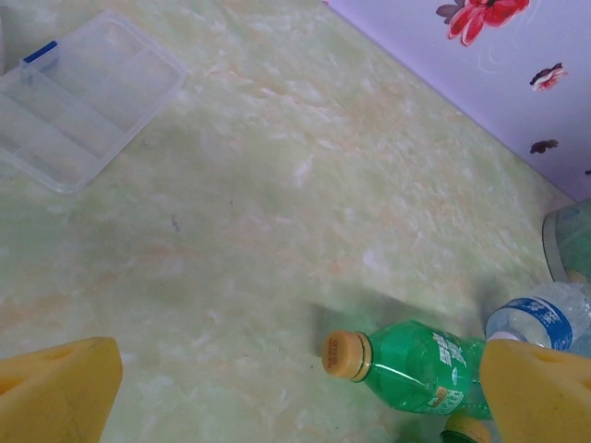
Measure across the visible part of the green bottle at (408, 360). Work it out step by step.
True span ≈ 5.9 cm
Opposite edges: (404, 409), (412, 321)
Span in pixels = √((412 - 404)² + (409 - 321)²) = 88 px
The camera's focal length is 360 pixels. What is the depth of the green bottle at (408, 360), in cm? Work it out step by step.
Depth = focal length × true span / span in pixels = 360 × 5.9 / 88 = 24.1 cm
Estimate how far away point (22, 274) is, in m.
0.183
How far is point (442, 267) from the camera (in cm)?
37.7
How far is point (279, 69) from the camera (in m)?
0.348
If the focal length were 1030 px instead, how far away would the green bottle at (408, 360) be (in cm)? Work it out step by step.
Depth = focal length × true span / span in pixels = 1030 × 5.9 / 88 = 69.1 cm
